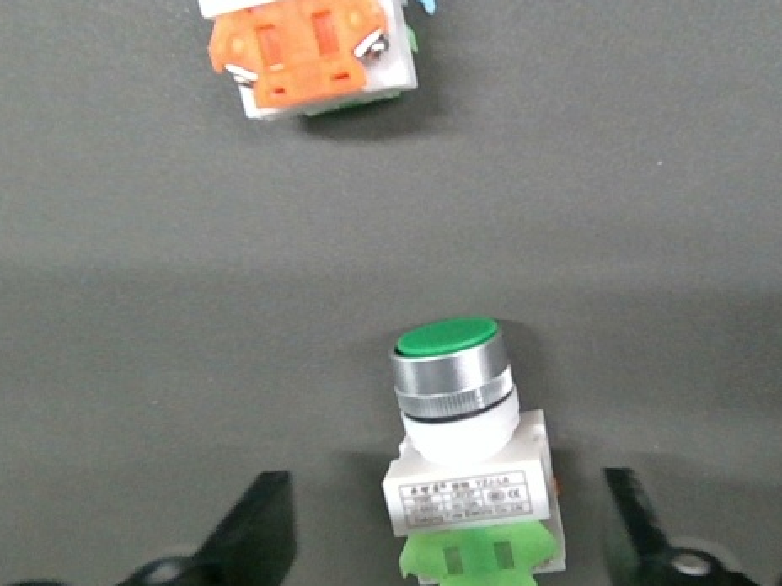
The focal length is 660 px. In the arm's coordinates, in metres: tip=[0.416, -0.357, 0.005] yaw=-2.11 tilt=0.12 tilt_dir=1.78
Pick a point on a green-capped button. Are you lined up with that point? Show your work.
Green-capped button: at (457, 487)
Going straight down, the gripper lands at: (449, 523)
Offset right in the image ≈ 0.004 m
Offset up in the image ≈ 0.018 m
Image right, in the arm's axes = (cos(yaw), sin(yaw)) = (cos(-2.11), sin(-2.11)) = (-0.513, -0.858)
Image up, in the arm's axes = (-sin(yaw), cos(yaw)) = (0.858, -0.513)
Move = offset right * image right + offset up * image up = 0.004 * (-0.513, -0.858) + 0.018 * (0.858, -0.513) = (0.013, -0.013) m
Target = tip + move = (0.416, -0.357) + (0.013, -0.013) = (0.429, -0.370) m
Length of the move = sqrt(0.013^2 + (-0.013)^2) = 0.018 m
Lined up (within 0.02 m)? 0.018 < 0.02, so yes
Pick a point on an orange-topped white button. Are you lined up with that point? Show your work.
Orange-topped white button: at (307, 21)
Going straight down, the gripper lands at: (449, 523)
Offset right in the image ≈ -0.021 m
Offset up in the image ≈ 0.118 m
Image right, in the arm's axes = (cos(yaw), sin(yaw)) = (cos(-2.11), sin(-2.11)) = (-0.513, -0.858)
Image up, in the arm's axes = (-sin(yaw), cos(yaw)) = (0.858, -0.513)
Move = offset right * image right + offset up * image up = -0.021 * (-0.513, -0.858) + 0.118 * (0.858, -0.513) = (0.112, -0.043) m
Target = tip + move = (0.416, -0.357) + (0.112, -0.043) = (0.528, -0.400) m
Length of the move = sqrt(0.112^2 + (-0.043)^2) = 0.120 m
Lined up (within 0.02 m)? 0.120 >= 0.02, so no
